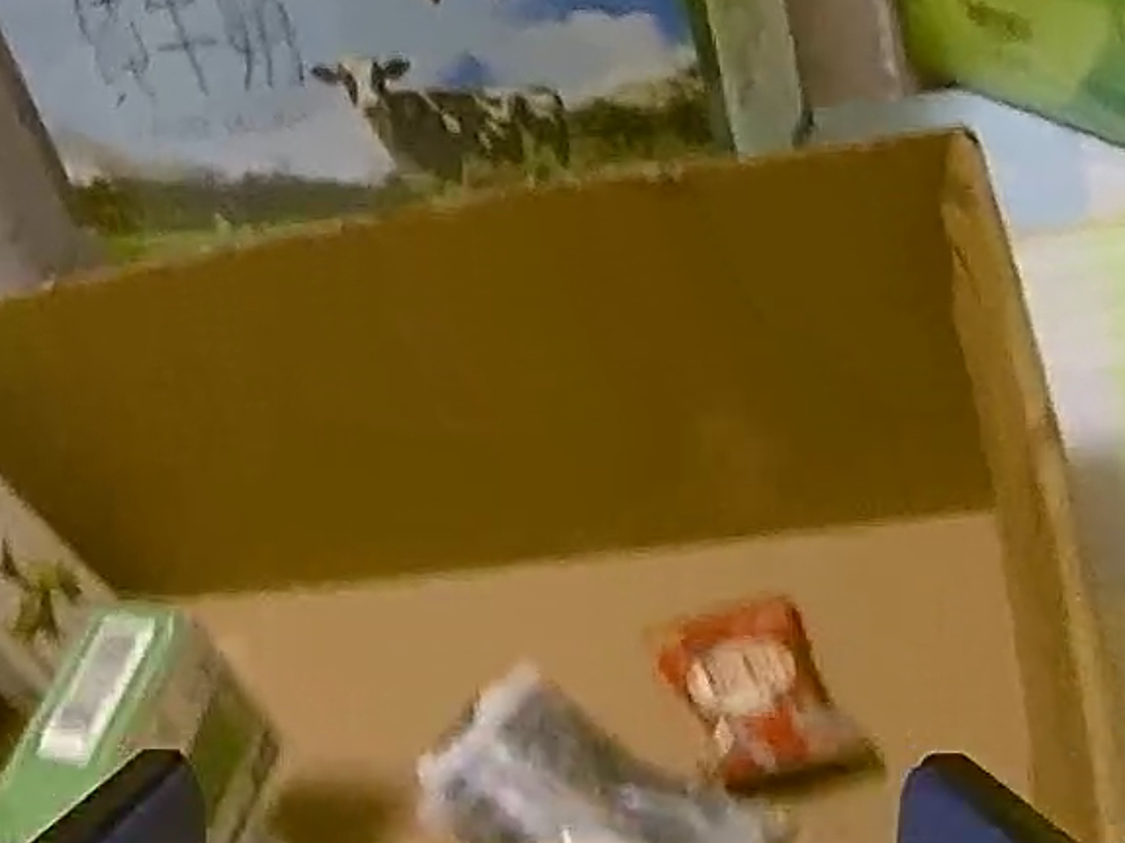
Input: teleop here, will the red snack packet fit between the pads at 0.5 inches open? True or false?
Output: False.
Input: How far is the red snack packet from me, looking through this camera, in inches?
Output: 14.7 inches.
